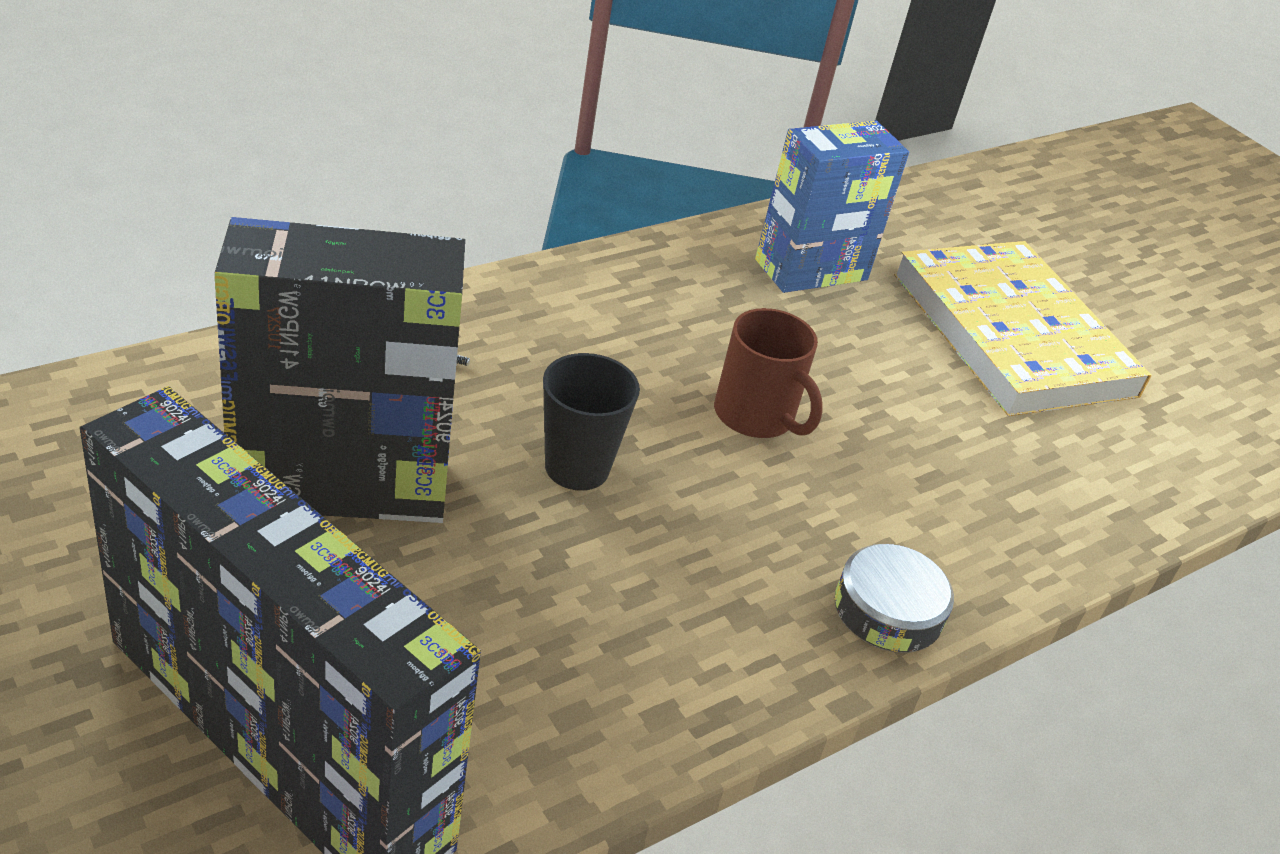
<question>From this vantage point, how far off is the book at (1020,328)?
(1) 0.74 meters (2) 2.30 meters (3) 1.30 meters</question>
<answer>3</answer>
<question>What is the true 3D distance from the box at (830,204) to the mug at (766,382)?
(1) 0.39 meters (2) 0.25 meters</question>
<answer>2</answer>
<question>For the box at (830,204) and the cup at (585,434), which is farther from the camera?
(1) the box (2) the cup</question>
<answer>1</answer>
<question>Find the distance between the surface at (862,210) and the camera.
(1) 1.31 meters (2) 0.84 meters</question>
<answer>1</answer>
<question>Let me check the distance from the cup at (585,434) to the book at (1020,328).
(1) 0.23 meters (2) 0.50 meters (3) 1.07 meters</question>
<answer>2</answer>
